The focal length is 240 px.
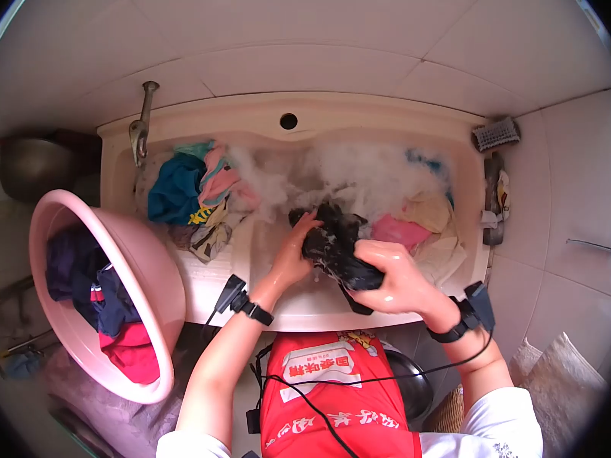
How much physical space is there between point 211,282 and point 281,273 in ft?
0.66

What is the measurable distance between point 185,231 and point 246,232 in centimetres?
15.0

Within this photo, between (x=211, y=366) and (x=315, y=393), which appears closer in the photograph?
(x=211, y=366)

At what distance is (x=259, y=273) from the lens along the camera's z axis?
0.56 metres

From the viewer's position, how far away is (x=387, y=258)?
9.30 inches

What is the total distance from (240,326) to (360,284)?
0.22m

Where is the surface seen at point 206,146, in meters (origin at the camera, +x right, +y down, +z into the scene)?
(-0.215, -0.175, 0.451)

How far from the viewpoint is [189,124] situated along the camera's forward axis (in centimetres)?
40.5

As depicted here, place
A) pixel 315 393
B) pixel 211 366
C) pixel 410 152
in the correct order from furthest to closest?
pixel 410 152 → pixel 315 393 → pixel 211 366

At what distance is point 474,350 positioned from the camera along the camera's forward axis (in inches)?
9.37

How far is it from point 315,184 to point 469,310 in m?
0.42

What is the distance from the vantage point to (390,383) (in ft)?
1.48

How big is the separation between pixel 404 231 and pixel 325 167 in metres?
0.25

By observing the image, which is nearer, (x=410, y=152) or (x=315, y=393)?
(x=315, y=393)

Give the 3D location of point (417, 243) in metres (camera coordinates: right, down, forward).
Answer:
(0.286, 0.041, 0.550)

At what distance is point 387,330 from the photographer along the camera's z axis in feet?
4.22

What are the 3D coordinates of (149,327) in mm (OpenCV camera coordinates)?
(-211, 139, 247)

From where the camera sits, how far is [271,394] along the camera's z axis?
0.47 metres

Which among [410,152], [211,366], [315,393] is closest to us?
[211,366]

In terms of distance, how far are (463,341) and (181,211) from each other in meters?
0.57

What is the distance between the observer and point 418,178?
0.53 m

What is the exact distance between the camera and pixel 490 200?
1.406 ft
